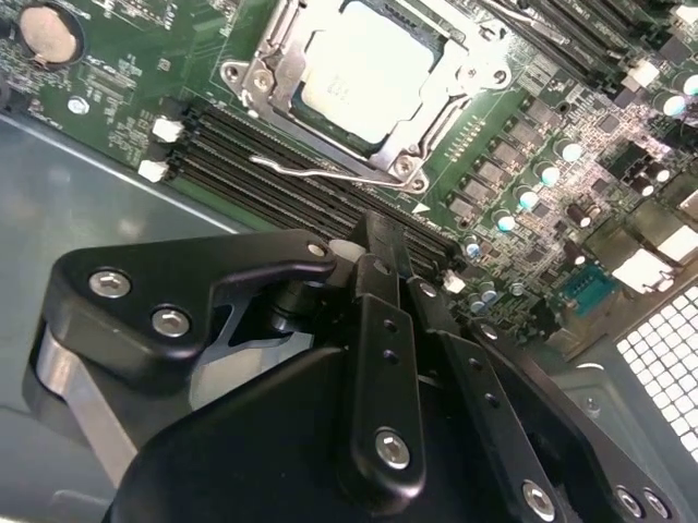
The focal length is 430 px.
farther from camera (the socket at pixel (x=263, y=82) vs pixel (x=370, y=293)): The socket at pixel (x=263, y=82)
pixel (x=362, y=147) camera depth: 19 cm
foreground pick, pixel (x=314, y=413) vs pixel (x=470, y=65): Pixel (x=314, y=413)
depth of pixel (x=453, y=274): 22 cm
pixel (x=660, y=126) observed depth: 19 cm
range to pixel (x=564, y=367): 22 cm
